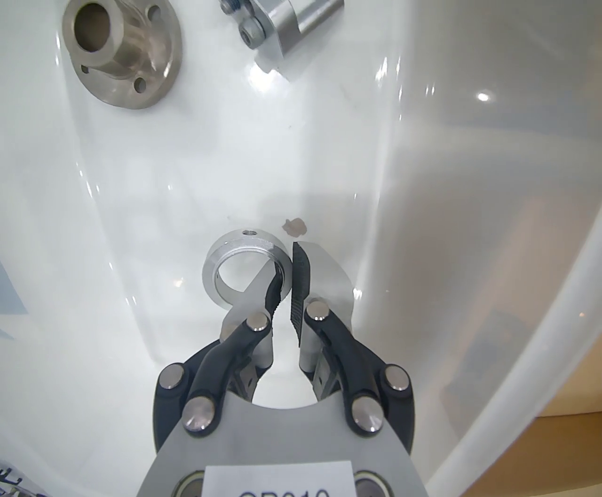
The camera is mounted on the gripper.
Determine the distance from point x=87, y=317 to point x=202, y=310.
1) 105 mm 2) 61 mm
1) 105 mm
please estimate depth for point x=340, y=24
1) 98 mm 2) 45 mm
1) 98 mm
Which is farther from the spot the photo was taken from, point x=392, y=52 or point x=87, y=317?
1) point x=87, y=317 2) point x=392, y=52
1) point x=87, y=317
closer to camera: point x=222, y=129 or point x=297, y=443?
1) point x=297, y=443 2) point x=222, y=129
1) point x=297, y=443
